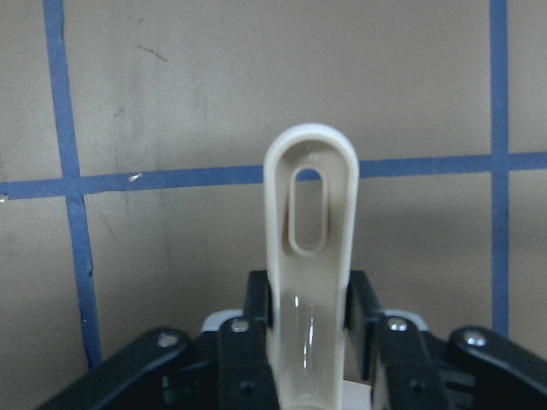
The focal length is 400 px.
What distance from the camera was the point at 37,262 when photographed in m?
0.22

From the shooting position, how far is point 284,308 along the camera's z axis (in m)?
0.16

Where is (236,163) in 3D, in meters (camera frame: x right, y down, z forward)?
(-0.022, -0.022, 0.215)

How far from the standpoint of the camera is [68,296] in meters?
0.22

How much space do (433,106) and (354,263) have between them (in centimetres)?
9.5

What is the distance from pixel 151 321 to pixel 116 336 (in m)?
0.02

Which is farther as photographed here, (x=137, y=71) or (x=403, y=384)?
(x=137, y=71)

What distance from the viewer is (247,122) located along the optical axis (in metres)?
0.21

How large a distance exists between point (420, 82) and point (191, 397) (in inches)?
7.41

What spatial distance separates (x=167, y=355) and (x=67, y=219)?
0.15 m

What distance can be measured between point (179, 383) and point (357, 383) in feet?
0.48

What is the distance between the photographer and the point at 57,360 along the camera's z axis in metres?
0.22

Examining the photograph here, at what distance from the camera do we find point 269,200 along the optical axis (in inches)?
5.31

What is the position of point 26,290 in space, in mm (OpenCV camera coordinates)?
(-140, 48, 219)

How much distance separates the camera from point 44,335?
0.22 meters

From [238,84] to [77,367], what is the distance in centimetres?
18.1

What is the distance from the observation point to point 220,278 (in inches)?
8.59

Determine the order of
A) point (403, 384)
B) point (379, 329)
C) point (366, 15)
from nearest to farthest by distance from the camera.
point (403, 384) < point (379, 329) < point (366, 15)

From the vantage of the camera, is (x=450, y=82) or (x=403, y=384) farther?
(x=450, y=82)

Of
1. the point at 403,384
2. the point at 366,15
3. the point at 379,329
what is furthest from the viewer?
the point at 366,15

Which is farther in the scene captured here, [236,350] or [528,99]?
[528,99]

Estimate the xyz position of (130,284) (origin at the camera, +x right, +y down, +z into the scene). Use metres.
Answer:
(-0.081, 0.044, 0.219)

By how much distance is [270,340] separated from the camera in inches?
5.65
